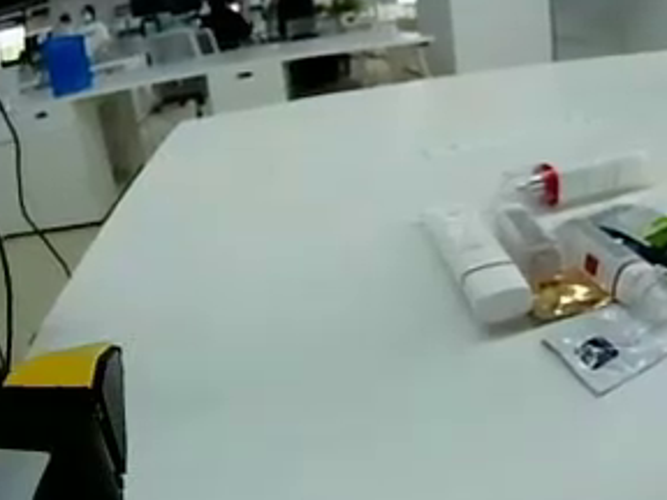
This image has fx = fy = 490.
(1) Distance of pixel (158,216) from the lens? I need it in centimeters. Leave out the unit.
Solution: 59.3
(2) Say the depth of pixel (184,65). I need it in centimeters. Leave out the unit.
Solution: 273.2
(3) Figure out whether pixel (473,218) or pixel (45,93) is nearer the camera.
Solution: pixel (473,218)
(4) What is the direct line distance between pixel (339,167) and pixel (471,221)? I need it in centimeters. Leave out the unit.
Solution: 28.3
(5) Pixel (158,216) and pixel (184,65): distance? I need it in centimeters. Leave out the unit.
Solution: 248.1
(6) How far would I have to move to get from pixel (473,218) to pixel (628,186) in a straight line? I need it in centimeters. Leave out the unit.
Solution: 19.4
